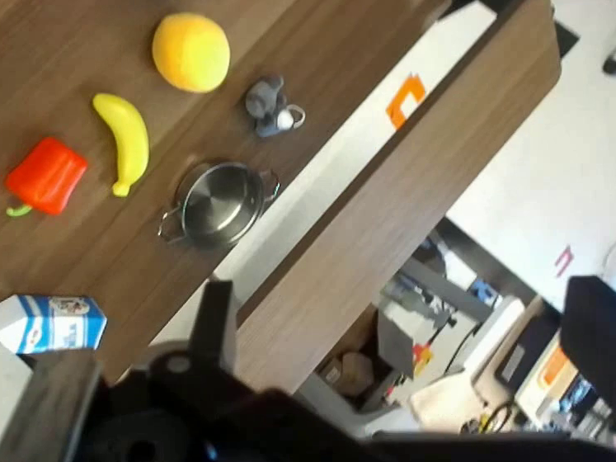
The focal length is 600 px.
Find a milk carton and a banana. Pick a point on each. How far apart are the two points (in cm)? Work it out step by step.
Milk carton: at (62, 324), depth ≈ 56.4 cm
Banana: at (125, 141), depth ≈ 52.5 cm
Offset across the image ≈ 17.9 cm
Depth offset = 56.4 - 52.5 = 3.9 cm
Straight-line distance = √(offset across the image² + depth offset²) = √(17.9² + 3.9²) = 18.3 cm
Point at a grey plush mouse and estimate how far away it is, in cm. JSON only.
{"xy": [265, 106], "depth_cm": 60.4}
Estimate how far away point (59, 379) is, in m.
0.106
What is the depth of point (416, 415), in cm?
137.1
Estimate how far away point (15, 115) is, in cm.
48.8
